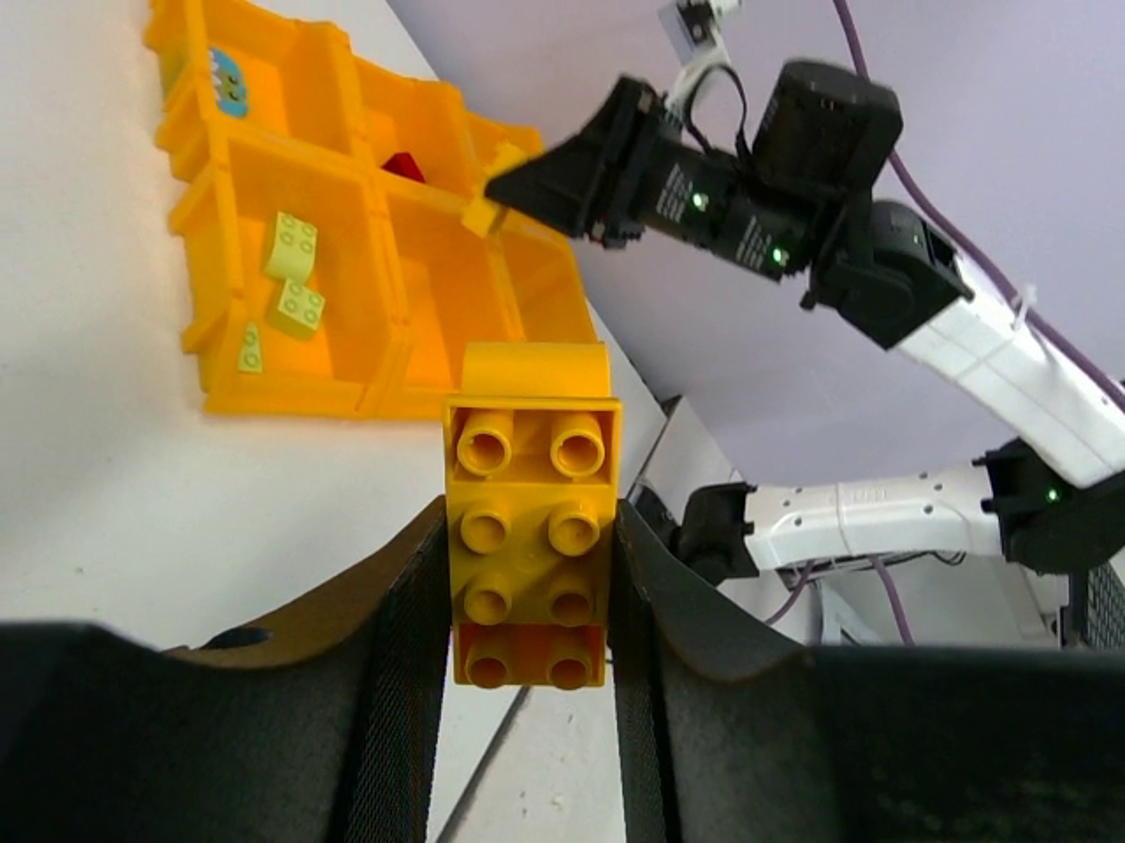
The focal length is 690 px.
The span of the yellow lego at <533, 425> from edge to edge is 3.1 centimeters.
End to end, the yellow lego at <533, 425> spans about 6.8 centimeters.
In camera coordinates, the yellow lego at <533, 425> has a depth of 12.6 centimeters.
